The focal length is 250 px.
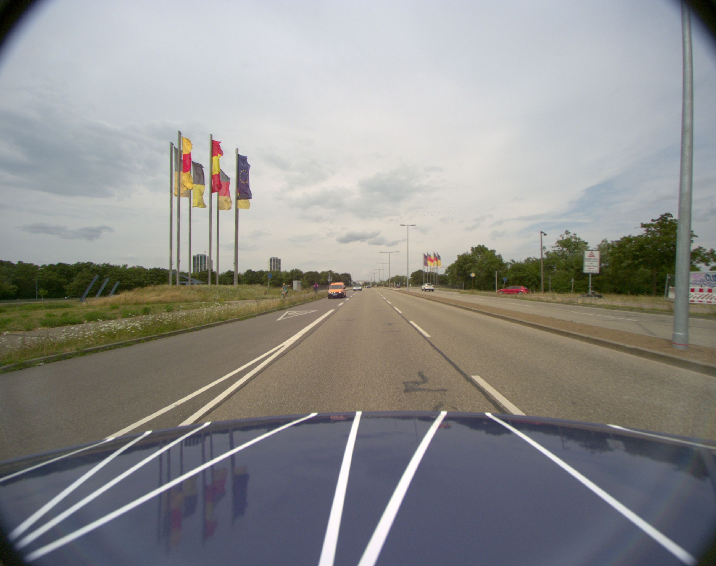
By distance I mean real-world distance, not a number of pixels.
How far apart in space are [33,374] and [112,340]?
2.12 metres

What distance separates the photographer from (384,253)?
2805 inches

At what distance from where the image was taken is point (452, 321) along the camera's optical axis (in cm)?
1072

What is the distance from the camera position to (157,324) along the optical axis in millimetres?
9321

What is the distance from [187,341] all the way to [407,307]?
1262 centimetres

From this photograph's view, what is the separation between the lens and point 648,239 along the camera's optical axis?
29.8m

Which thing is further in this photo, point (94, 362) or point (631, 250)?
point (631, 250)

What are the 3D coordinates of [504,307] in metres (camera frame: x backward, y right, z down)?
(-16.42, 9.49, 1.41)

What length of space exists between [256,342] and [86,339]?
4.75 meters

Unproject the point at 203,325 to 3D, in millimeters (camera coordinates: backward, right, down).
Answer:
(-10771, -6655, 1699)

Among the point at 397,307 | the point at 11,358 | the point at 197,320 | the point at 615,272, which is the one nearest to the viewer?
the point at 11,358

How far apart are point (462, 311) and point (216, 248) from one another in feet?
101

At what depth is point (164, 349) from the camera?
7.47m

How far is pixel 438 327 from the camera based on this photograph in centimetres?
930

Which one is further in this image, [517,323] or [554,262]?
[554,262]

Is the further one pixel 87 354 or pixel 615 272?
pixel 615 272

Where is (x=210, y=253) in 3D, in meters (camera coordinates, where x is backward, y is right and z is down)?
(-30.74, -18.19, -3.94)

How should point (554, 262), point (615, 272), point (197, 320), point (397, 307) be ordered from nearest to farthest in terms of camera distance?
point (197, 320)
point (397, 307)
point (615, 272)
point (554, 262)

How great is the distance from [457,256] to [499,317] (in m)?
54.4

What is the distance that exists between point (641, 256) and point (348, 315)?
40.5m

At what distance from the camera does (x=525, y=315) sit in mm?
12170

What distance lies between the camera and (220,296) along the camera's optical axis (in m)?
26.0

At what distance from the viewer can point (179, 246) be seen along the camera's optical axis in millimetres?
30294
